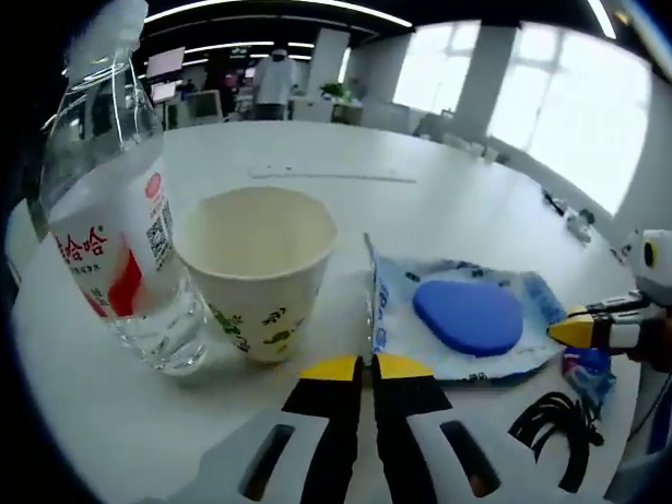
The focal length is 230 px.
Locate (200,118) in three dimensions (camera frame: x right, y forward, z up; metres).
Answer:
(-1.457, 1.830, 1.384)

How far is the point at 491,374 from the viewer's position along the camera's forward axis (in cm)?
11.3

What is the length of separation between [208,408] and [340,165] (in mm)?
406

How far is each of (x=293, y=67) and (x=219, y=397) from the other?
2.730m

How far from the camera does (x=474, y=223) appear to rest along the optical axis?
31.5 centimetres

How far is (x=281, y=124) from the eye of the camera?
28.08 inches

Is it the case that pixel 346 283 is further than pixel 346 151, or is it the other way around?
pixel 346 151

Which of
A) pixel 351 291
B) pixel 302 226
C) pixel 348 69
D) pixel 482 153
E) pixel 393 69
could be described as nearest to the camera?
pixel 302 226

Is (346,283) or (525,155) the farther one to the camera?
(525,155)

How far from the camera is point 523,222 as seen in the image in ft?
1.259

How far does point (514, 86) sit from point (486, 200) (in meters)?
2.508

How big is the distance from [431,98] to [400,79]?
1.015 metres

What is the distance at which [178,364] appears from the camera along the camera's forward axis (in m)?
0.102

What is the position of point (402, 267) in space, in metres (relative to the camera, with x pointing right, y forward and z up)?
(0.056, 0.190, -0.013)

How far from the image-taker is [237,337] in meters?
0.100

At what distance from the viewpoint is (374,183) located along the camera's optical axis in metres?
0.362

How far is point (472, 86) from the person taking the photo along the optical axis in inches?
76.62

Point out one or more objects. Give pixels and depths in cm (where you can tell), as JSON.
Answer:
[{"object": "water bottle", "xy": [118, 239]}, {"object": "table", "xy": [446, 204], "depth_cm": 34.8}, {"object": "blue-pad packet", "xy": [462, 324], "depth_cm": 14.1}, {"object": "paper cup", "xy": [260, 269]}]
